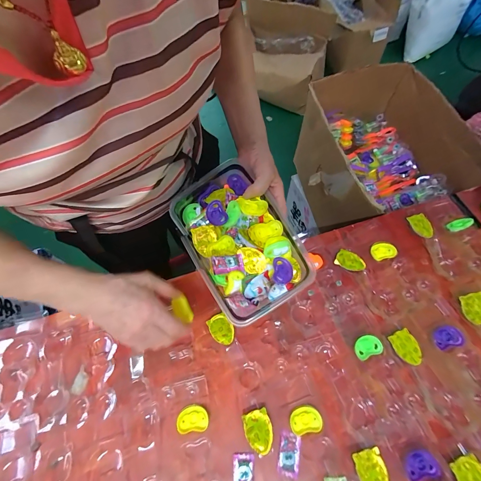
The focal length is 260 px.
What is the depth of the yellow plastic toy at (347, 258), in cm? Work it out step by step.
Opposite edges: (335, 254), (365, 268)
Actual size ≈ 6.1 cm
Apparent size = sqrt((365 - 335)^2 + (268 - 254)^2) = 33 px
Distance = focal length * actual size / apparent size = 260 * 6.1 / 33 = 48.1 cm
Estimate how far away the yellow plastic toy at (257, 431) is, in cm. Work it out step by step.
Opposite edges: (253, 409), (265, 455)
Actual size ≈ 7.0 cm
Apparent size = sqrt((265 - 253)^2 + (455 - 409)^2) = 48 px
Distance = focal length * actual size / apparent size = 260 * 7.0 / 48 = 37.9 cm
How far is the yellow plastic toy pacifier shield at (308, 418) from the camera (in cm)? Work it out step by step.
Opposite edges: (289, 420), (323, 420)
Actual size ≈ 5.1 cm
Apparent size = 323 - 289 = 34 px
Distance = focal length * actual size / apparent size = 260 * 5.1 / 34 = 39.0 cm
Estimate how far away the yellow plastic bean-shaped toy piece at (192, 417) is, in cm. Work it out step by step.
Opposite edges: (176, 419), (209, 419)
Actual size ≈ 5.0 cm
Apparent size = 209 - 176 = 33 px
Distance = focal length * actual size / apparent size = 260 * 5.0 / 33 = 39.4 cm
